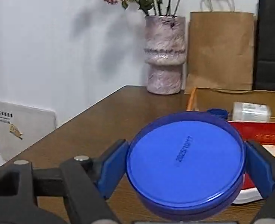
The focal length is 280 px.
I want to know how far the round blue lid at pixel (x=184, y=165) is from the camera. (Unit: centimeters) 13.6 cm.
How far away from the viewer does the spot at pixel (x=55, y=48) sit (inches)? 42.4 in.
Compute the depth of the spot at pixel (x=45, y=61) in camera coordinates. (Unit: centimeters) 111.0 cm.
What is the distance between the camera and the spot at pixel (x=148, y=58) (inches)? 32.6 in.
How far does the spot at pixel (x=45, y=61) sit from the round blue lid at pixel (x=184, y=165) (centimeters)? 108.2 cm.
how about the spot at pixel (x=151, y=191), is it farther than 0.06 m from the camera Yes.
